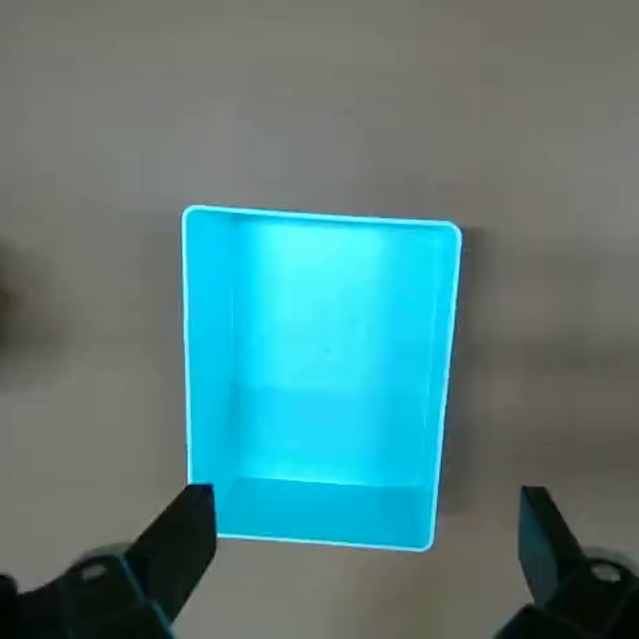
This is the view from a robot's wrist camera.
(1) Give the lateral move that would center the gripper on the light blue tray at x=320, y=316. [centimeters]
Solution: 8.3 centimeters to the left
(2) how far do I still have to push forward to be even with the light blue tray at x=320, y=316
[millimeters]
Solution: 408 millimeters
